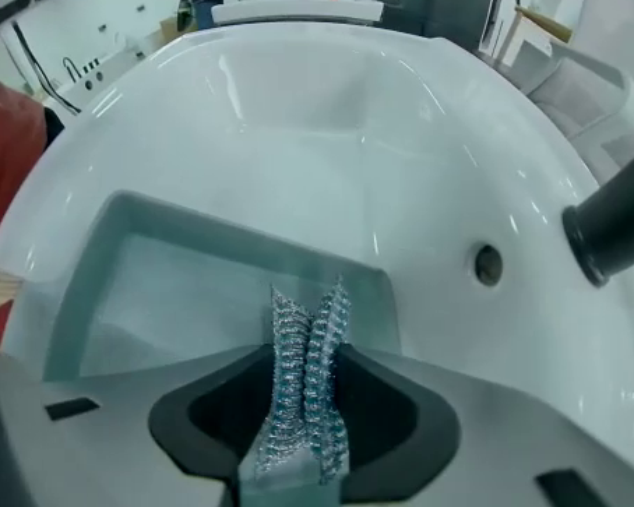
Pick the nearer of point column 148, row 83 and point column 152, row 345.
Answer: point column 152, row 345
Pick the nearer of point column 326, row 108 and point column 151, row 338.
Answer: point column 151, row 338
Pick the nearer of point column 388, row 309 and point column 288, row 194.
Answer: point column 388, row 309
Please report the distance between the lens and point column 215, row 90. Use centimeters. Number only.
Answer: 18.5
What's the spatial distance between point column 288, row 194 and point column 151, row 338 (centimeters)? Number only.
Answer: 15.9
